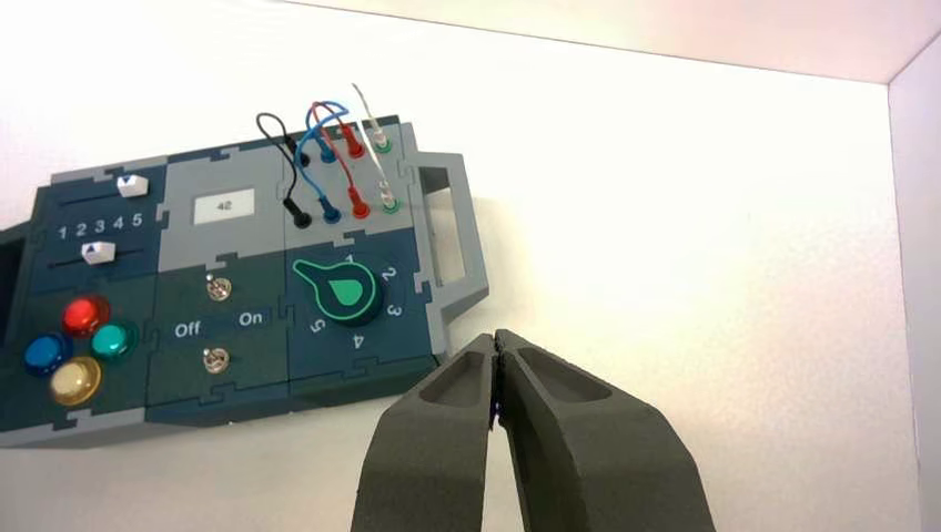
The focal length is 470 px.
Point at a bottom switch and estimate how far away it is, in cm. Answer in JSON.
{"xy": [215, 359], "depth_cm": 32.2}
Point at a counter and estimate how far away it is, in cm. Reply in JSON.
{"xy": [666, 278], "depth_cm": 41.4}
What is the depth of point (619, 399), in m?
0.089
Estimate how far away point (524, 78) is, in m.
0.501
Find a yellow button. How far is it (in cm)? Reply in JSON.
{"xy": [77, 380], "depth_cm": 31.6}
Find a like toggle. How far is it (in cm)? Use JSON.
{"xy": [219, 286], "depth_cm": 34.2}
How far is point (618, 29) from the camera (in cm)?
48.4
